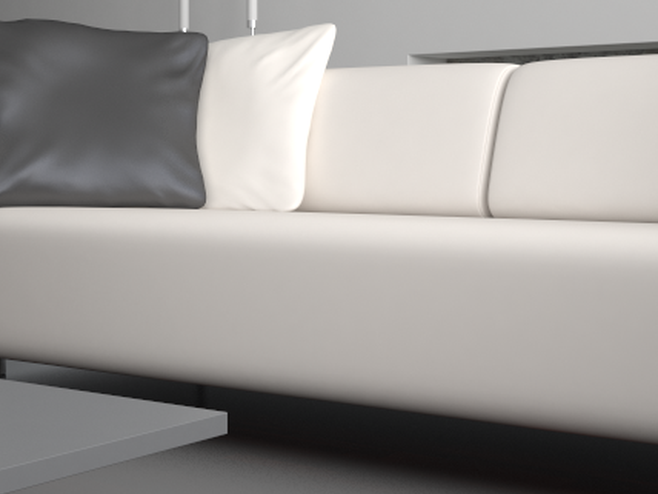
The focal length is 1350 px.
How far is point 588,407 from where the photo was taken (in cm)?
216

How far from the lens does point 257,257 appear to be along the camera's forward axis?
2494 mm

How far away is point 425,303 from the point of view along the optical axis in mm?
2305

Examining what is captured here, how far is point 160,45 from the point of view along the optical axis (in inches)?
125

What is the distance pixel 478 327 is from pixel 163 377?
0.71 metres

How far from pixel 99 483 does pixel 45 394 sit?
1049 mm

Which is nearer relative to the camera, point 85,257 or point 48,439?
point 48,439

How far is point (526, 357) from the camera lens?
2.21 meters

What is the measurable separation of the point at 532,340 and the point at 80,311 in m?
0.99

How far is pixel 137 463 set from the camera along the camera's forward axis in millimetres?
2213

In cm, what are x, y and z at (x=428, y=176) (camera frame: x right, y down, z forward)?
(21, -15, 294)

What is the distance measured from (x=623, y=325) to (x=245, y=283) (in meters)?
0.72

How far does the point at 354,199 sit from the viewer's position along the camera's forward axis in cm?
303

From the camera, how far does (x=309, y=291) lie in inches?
95.8

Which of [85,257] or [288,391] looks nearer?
[288,391]

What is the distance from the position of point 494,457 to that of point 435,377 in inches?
6.3

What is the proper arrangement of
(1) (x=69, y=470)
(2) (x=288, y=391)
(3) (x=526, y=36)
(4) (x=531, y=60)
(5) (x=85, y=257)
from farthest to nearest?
(4) (x=531, y=60)
(3) (x=526, y=36)
(5) (x=85, y=257)
(2) (x=288, y=391)
(1) (x=69, y=470)

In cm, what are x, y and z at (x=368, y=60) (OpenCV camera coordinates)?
(15, -73, 525)

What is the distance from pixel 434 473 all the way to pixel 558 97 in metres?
0.98

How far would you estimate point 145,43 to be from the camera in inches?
125

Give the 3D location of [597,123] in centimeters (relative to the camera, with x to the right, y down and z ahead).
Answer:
(54, -25, 276)

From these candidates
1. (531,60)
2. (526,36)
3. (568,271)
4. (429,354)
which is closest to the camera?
(568,271)

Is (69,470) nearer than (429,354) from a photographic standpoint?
Yes
